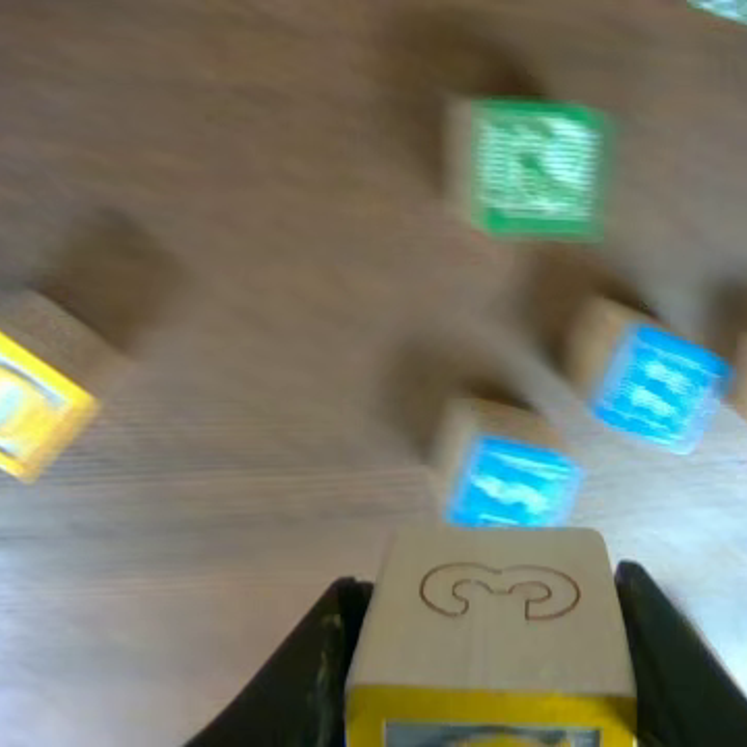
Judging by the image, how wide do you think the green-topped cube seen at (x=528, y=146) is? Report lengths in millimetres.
Looks like 31 mm.

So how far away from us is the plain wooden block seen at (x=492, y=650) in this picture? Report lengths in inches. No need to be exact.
3 in from the camera.

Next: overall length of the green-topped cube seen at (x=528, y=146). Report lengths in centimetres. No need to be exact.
Roughly 5 cm at its longest.

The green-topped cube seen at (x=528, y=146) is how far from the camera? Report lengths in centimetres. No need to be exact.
Somewhere near 16 cm.

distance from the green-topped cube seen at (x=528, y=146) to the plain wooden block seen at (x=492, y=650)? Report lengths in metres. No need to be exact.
0.12 m

